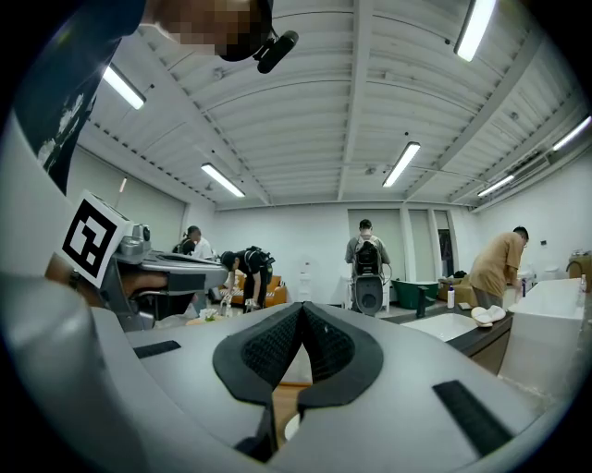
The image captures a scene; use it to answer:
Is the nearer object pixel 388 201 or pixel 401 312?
pixel 401 312

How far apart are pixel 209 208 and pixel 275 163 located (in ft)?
9.046

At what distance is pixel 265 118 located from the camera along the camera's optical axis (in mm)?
1461

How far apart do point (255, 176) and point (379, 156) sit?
2.437m

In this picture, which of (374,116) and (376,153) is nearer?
(374,116)

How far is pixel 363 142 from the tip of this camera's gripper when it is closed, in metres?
2.438

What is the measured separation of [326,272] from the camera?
3268 millimetres

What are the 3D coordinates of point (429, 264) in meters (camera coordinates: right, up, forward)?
(3.456, -0.795, 3.035)

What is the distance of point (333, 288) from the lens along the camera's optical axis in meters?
3.170

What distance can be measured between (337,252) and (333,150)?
7.359 feet

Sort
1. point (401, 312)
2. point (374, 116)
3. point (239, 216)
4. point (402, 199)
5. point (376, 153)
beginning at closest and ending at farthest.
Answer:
point (374, 116) → point (376, 153) → point (401, 312) → point (402, 199) → point (239, 216)

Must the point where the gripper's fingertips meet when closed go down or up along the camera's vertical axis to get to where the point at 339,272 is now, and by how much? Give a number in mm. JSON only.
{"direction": "down", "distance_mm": 836}

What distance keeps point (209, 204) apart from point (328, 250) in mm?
3733

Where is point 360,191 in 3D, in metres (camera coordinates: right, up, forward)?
(1.427, 1.113, 3.305)

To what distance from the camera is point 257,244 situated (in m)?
3.636

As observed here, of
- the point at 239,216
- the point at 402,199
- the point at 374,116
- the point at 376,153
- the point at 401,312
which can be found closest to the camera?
the point at 374,116

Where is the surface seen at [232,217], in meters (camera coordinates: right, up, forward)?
(-2.118, 0.546, 3.902)

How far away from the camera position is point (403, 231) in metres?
3.262

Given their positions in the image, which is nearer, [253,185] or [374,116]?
[374,116]

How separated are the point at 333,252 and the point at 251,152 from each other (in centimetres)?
273.0

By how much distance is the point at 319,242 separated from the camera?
343.5 cm

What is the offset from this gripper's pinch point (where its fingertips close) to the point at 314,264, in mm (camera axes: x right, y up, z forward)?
(261, -649, 3239)

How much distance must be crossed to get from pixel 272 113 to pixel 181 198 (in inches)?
121.06

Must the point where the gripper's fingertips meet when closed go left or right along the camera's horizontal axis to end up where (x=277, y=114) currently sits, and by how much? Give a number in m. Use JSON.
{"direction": "left", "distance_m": 0.312}

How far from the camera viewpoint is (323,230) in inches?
137.16

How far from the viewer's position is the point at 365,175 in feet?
8.725

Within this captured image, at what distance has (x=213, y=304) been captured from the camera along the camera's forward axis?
111.64 inches
